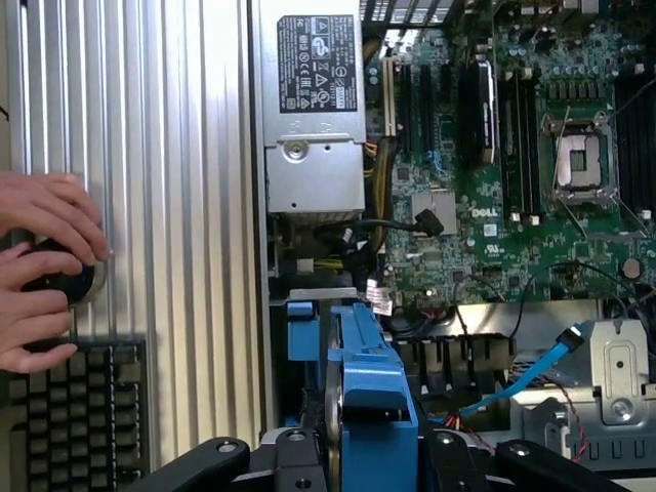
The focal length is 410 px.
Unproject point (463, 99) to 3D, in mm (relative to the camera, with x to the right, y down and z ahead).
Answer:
(130, -144, 383)

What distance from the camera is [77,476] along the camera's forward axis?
382 millimetres

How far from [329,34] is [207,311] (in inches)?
11.51

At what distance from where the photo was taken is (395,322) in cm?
41.3

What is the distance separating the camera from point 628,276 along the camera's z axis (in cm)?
41.2

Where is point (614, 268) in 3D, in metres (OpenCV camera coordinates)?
(0.301, 0.018, 0.418)

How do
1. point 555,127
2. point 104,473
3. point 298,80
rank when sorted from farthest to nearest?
point 555,127
point 104,473
point 298,80

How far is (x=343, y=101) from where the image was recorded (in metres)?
0.261

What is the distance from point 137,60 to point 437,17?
12.44 inches

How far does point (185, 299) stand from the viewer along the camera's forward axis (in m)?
0.425

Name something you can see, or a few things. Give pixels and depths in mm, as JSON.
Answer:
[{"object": "keyboard", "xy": [82, 410], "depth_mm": 383}, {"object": "disk", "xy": [369, 379], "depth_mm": 103}]

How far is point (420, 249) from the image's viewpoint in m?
0.411

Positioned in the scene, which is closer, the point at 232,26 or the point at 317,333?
the point at 317,333

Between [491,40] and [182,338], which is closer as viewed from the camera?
[491,40]

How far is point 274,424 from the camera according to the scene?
0.844 feet

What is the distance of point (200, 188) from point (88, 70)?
175mm

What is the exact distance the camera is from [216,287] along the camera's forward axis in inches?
16.79

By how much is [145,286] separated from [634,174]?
527mm
